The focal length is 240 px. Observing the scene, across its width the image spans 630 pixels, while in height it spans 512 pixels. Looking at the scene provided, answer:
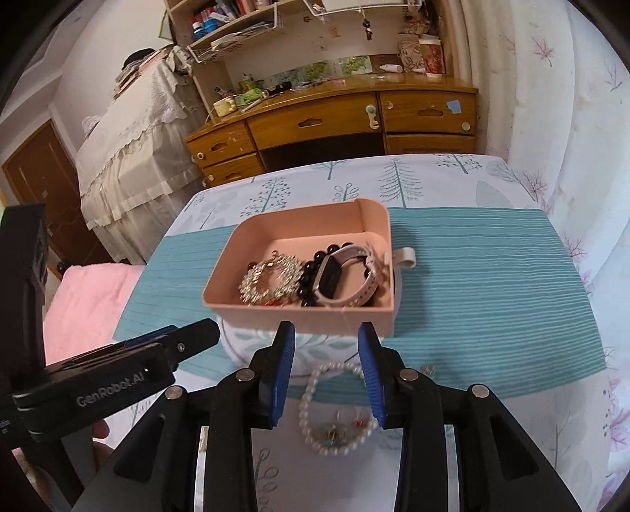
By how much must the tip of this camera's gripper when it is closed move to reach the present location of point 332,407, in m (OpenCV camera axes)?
(0.005, 0.071, 0.039)

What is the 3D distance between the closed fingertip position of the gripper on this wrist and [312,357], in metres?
0.082

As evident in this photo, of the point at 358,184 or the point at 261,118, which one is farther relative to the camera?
the point at 261,118

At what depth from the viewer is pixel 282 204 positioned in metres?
0.357

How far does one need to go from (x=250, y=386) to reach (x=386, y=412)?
0.044 m

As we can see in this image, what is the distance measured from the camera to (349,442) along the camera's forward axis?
5.82 inches

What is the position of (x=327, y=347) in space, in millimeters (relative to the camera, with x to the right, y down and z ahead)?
(1, 67, 203)

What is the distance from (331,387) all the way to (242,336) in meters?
0.106

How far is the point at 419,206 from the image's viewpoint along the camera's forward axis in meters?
0.287

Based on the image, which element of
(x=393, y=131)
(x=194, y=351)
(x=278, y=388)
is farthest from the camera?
(x=393, y=131)

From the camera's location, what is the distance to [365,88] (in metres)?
0.609

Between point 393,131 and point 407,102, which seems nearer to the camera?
point 407,102

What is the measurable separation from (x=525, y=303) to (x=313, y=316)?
0.203m

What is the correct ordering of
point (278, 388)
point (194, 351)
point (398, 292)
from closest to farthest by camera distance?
point (278, 388), point (194, 351), point (398, 292)

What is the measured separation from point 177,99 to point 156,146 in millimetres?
263

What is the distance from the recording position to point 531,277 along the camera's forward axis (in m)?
0.186

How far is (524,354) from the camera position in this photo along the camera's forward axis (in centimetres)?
14.7

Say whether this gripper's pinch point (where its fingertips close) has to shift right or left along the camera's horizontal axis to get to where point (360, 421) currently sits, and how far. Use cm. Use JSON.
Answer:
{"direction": "right", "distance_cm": 2.5}

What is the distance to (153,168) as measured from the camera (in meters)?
0.863

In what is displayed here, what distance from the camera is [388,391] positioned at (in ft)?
0.226

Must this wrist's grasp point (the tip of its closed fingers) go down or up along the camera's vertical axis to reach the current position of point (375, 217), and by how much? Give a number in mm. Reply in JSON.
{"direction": "up", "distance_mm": 93}

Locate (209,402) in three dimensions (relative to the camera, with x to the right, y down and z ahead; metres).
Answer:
(-0.037, 0.042, 0.063)

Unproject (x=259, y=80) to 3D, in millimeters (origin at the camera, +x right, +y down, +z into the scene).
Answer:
(-378, -1088, 1020)

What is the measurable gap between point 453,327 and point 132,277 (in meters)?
0.845

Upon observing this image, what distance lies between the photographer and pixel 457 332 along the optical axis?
0.591 ft

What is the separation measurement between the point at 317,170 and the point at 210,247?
22.7cm

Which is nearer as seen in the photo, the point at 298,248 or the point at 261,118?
the point at 298,248
